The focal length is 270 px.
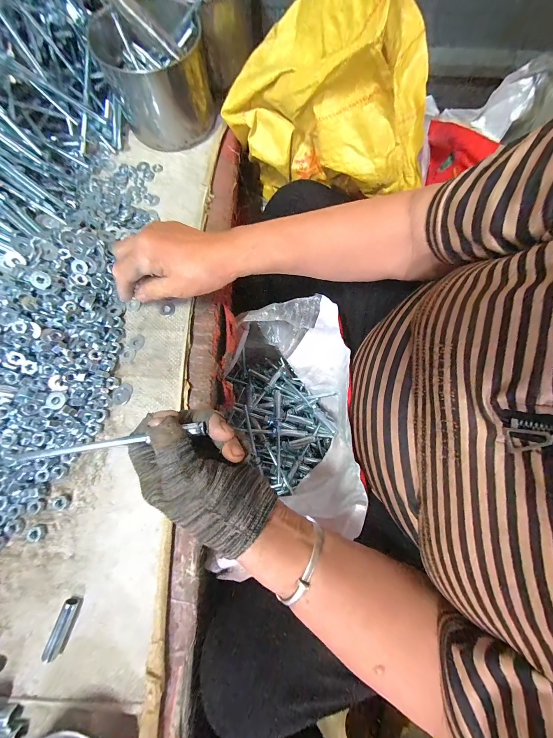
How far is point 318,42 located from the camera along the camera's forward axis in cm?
31.6

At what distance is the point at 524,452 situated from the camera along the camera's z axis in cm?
16.3

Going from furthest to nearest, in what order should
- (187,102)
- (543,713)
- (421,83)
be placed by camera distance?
(421,83)
(187,102)
(543,713)

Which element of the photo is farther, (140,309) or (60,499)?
(140,309)

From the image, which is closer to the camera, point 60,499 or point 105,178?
point 60,499

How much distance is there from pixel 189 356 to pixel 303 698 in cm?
52.9

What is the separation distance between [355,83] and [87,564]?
22.02 inches

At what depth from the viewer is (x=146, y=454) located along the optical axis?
21.7 centimetres

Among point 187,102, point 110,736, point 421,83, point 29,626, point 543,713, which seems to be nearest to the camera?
point 543,713

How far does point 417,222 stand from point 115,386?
0.363 m

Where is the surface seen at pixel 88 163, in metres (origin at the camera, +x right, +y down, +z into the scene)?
(-0.259, -0.284, 0.374)

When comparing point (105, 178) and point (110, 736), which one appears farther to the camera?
point (105, 178)

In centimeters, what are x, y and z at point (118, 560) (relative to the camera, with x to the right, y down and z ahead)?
(-15.1, 18.3, 26.0)

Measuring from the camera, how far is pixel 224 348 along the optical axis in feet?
1.102

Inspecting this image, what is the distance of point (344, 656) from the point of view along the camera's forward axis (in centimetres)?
21.6

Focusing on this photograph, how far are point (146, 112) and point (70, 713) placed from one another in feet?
2.102

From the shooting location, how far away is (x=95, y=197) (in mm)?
365

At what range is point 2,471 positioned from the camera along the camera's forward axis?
264 millimetres

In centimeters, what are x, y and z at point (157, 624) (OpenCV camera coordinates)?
(-10.7, 23.0, 24.4)

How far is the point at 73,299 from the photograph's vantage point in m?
0.307

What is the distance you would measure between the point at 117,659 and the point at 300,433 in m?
0.318

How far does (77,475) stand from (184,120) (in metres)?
0.463

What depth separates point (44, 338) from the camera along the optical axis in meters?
0.288
